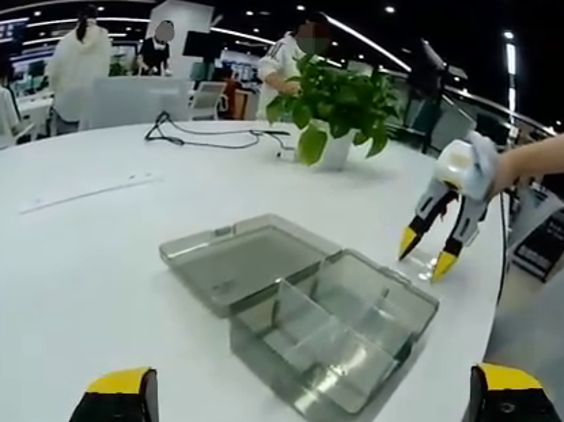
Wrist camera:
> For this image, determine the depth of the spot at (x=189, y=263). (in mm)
~259 mm.
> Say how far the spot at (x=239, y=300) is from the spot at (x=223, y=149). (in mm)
~613 mm.
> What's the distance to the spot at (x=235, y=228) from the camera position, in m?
~0.330 m.
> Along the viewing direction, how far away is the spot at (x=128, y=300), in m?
~0.232 m.
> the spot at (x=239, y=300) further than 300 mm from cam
No.
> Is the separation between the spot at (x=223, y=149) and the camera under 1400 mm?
Yes.
